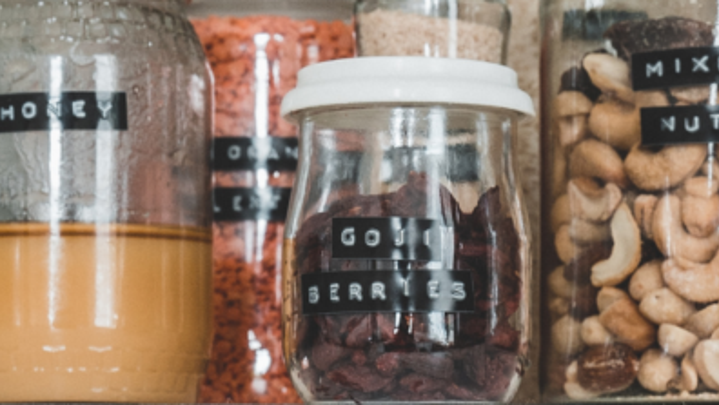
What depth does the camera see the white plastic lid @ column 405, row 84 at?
56.7 centimeters

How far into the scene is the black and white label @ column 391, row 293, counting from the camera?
55.9 centimeters

